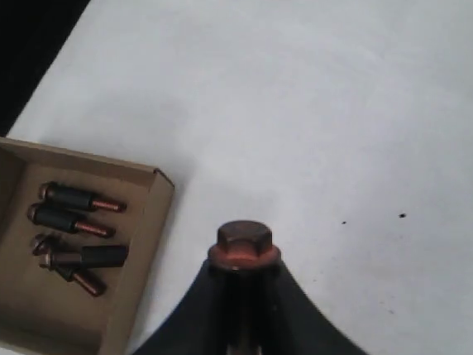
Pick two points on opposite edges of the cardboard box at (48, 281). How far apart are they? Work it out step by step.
Physical size ~ 14.7 cm
Edges: (29, 354), (82, 153)
Size in pixels = sqrt((82 - 29)**2 + (354 - 153)**2) = 208 px
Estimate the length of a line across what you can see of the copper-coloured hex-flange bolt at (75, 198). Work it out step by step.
Physical size ~ 7.5 cm
Edges: (39, 189), (123, 210)
Size in pixels = sqrt((123 - 39)**2 + (210 - 189)**2) = 87 px
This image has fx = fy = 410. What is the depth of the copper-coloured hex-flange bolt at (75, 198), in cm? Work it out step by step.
Depth = focal length * physical size / size in pixels = 410 * 7.5 / 87 = 35.3 cm
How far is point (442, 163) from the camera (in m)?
0.324
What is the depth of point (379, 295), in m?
0.306
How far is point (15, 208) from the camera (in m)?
0.356
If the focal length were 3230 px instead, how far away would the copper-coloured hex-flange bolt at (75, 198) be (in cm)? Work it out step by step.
Depth = focal length * physical size / size in pixels = 3230 * 7.5 / 87 = 278.4 cm
